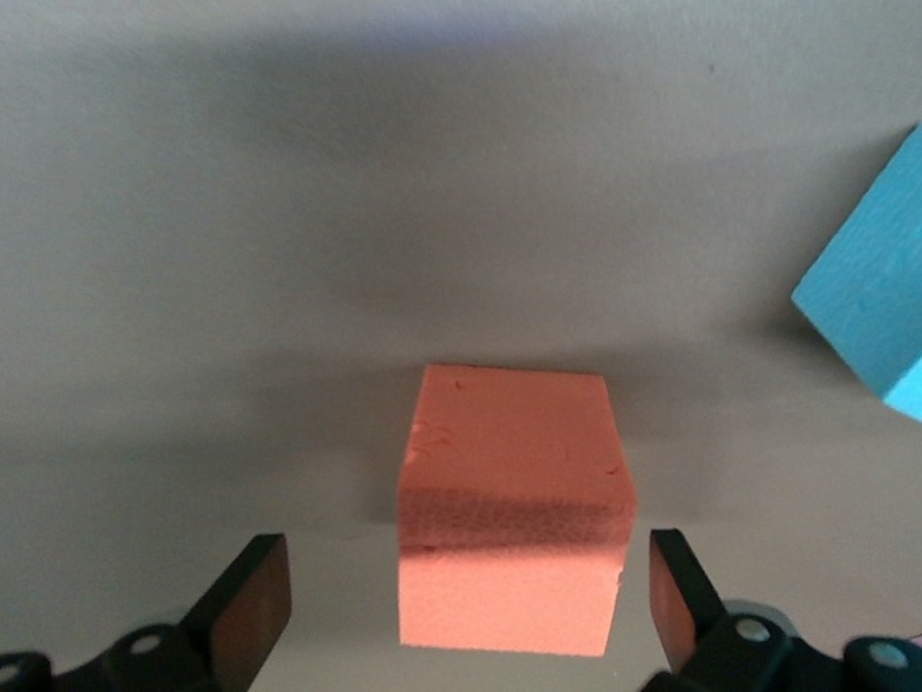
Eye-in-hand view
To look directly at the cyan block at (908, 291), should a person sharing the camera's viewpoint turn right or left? Right.
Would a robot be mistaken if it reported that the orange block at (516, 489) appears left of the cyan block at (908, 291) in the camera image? No.
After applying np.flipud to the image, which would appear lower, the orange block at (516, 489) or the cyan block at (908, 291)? The cyan block.
